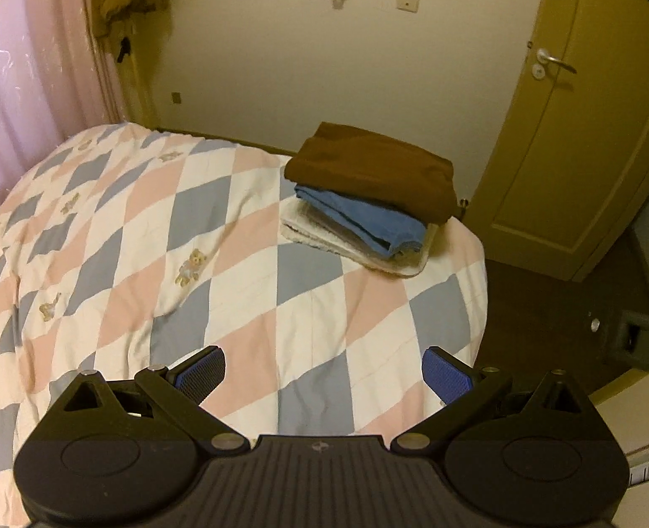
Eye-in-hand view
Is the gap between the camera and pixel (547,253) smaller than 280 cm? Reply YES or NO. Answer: YES
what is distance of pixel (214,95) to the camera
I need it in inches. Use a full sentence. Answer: From the viewpoint of this photo, pixel (214,95) is 66.0 in away.
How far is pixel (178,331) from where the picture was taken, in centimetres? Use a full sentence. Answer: The camera sees pixel (178,331) at a depth of 49.9 cm.
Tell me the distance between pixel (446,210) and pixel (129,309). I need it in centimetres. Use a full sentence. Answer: The segment joining pixel (446,210) and pixel (129,309) has a length of 59.3 cm.
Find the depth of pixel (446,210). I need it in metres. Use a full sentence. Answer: Seen from the camera, pixel (446,210) lies at a depth of 0.472 m.
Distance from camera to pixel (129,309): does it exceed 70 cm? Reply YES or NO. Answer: NO
